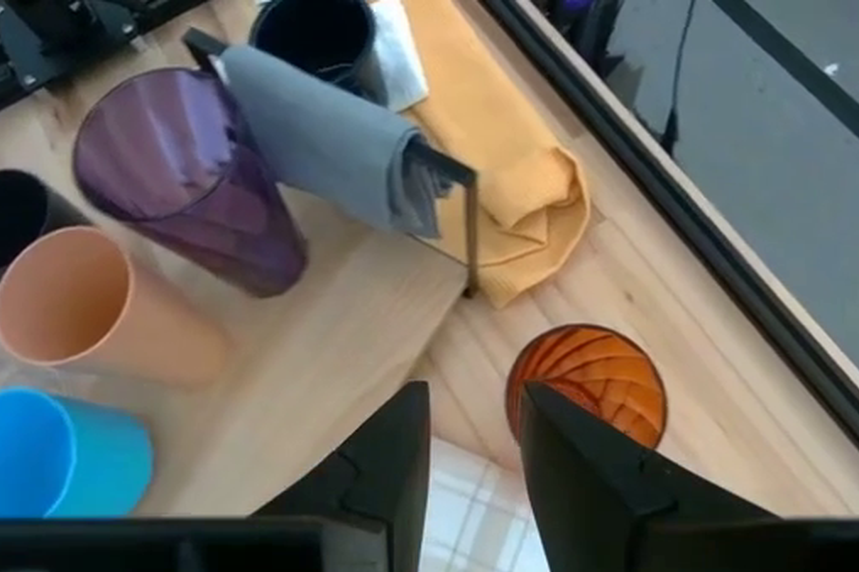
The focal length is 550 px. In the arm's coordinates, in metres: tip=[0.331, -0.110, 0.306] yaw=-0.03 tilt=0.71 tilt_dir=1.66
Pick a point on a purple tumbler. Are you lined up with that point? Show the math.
Purple tumbler: pixel (169, 168)
Going straight down, the gripper lands at: (489, 474)
Error right in the picture ≈ -0.182 m
Error up in the picture ≈ 0.169 m
Picture right, in the arm's axes = (cos(yaw), sin(yaw)) = (cos(-0.03), sin(-0.03)) = (1.000, -0.030)
Picture up, in the arm's axes = (-sin(yaw), cos(yaw)) = (0.030, 1.000)
Move = error right × picture right + error up × picture up = -0.182 × (1.000, -0.030) + 0.169 × (0.030, 1.000) = (-0.177, 0.174) m
Goal = tip + move = (0.331, -0.110) + (-0.177, 0.174) = (0.154, 0.064) m
Length of the move = √((-0.177)² + 0.174²) = 0.248 m
Lined up (within 0.02 m)? 0.248 ≥ 0.02, so no
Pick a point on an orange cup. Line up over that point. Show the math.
Orange cup: pixel (90, 313)
Going straight down, the gripper lands at: (489, 474)
Error right in the picture ≈ -0.241 m
Error up in the picture ≈ 0.091 m
Picture right, in the arm's axes = (cos(yaw), sin(yaw)) = (cos(-0.03), sin(-0.03)) = (1.000, -0.030)
Picture up, in the arm's axes = (-sin(yaw), cos(yaw)) = (0.030, 1.000)
Move = error right × picture right + error up × picture up = -0.241 × (1.000, -0.030) + 0.091 × (0.030, 1.000) = (-0.238, 0.098) m
Goal = tip + move = (0.331, -0.110) + (-0.238, 0.098) = (0.093, -0.012) m
Length of the move = √((-0.238)² + 0.098²) = 0.257 m
Lined up to begin with (within 0.02 m)? 0.257 ≥ 0.02, so no
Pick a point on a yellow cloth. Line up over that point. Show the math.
Yellow cloth: pixel (481, 124)
Going straight down, the gripper lands at: (489, 474)
Error right in the picture ≈ 0.003 m
Error up in the picture ≈ 0.294 m
Picture right, in the arm's axes = (cos(yaw), sin(yaw)) = (cos(-0.03), sin(-0.03)) = (1.000, -0.030)
Picture up, in the arm's axes = (-sin(yaw), cos(yaw)) = (0.030, 1.000)
Move = error right × picture right + error up × picture up = 0.003 × (1.000, -0.030) + 0.294 × (0.030, 1.000) = (0.012, 0.294) m
Goal = tip + move = (0.331, -0.110) + (0.012, 0.294) = (0.343, 0.184) m
Length of the move = √(0.012² + 0.294²) = 0.294 m
Lined up to begin with (within 0.02 m)? 0.294 ≥ 0.02, so no
